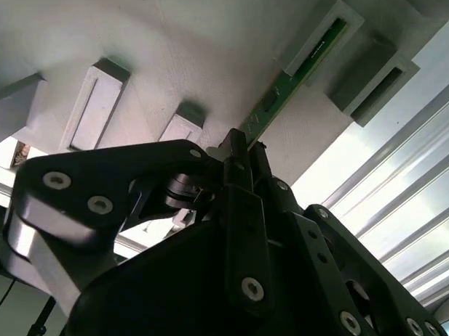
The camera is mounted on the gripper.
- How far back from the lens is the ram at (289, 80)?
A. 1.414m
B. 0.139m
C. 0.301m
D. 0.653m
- B
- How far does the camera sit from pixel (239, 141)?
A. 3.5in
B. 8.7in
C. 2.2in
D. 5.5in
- D
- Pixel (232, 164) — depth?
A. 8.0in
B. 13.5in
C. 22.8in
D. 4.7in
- D
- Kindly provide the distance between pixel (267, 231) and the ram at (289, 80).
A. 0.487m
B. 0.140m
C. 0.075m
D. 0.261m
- C
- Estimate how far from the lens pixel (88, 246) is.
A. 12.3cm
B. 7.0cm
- B
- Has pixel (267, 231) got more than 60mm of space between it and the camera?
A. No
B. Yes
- B
